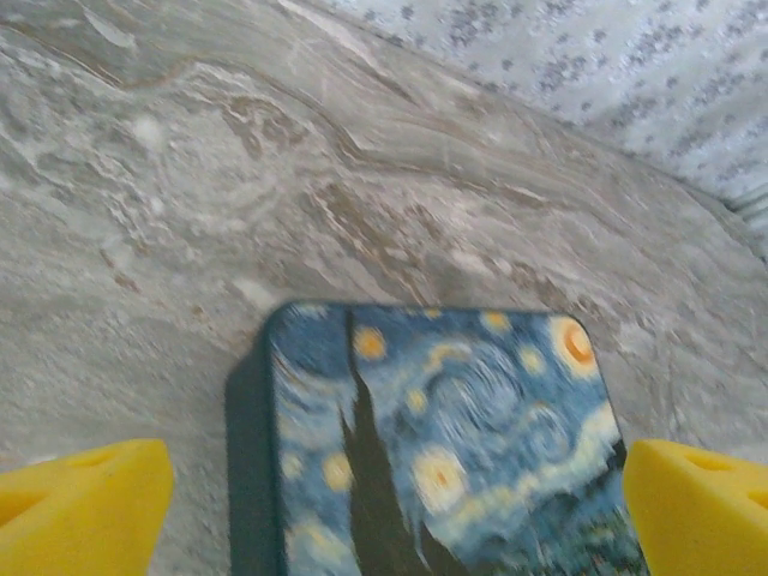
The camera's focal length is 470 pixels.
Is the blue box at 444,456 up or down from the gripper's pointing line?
Move the gripper down.

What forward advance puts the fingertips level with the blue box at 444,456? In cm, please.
About 6.3 cm.

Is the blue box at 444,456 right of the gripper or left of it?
Confirmed: right.

